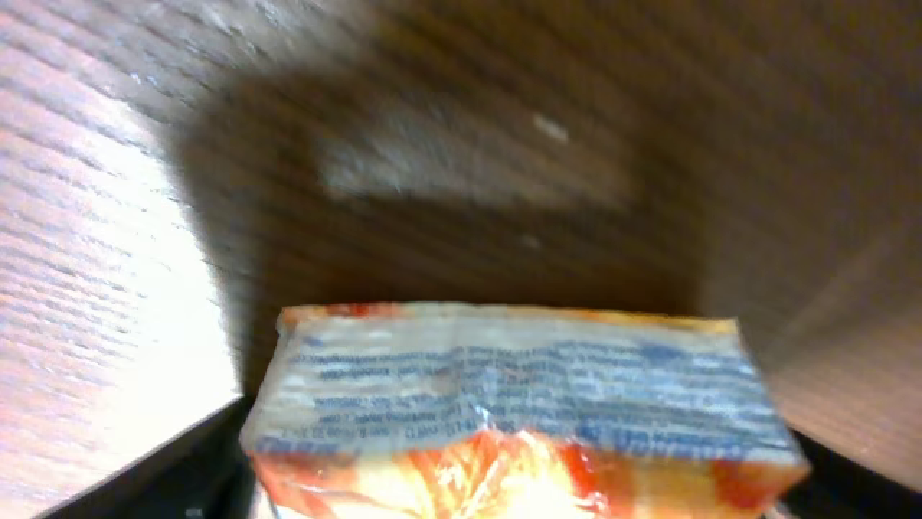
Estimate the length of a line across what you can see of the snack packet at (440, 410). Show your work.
Actual span ≈ 7.2 cm
Edge pixels: (252, 410), (774, 410)
Apparent span = 774 - 252 = 522 px
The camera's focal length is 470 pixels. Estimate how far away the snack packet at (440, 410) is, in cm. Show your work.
Distance = focal length · actual span / apparent span = 470 · 7.2 / 522 = 6.5 cm
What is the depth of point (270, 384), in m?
0.065
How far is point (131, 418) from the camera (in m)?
0.098
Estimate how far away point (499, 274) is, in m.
0.076
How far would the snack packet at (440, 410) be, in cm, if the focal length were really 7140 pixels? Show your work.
Distance = focal length · actual span / apparent span = 7140 · 7.2 / 522 = 98.5 cm
